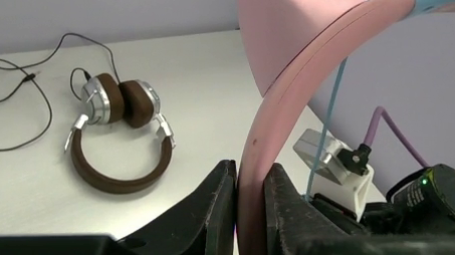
Let's figure out how wide the headphones seen at (133, 100) is. Spell it out.

Fifteen centimetres.

Looking at this photo, is the pink headband seen at (301, 22) or the headphones seen at (133, 100) farther from where the picture was taken?

The headphones.

I'm wondering how far the headphones seen at (133, 100) is from the pink headband seen at (301, 22). Spell it out.

Fifty-five centimetres.

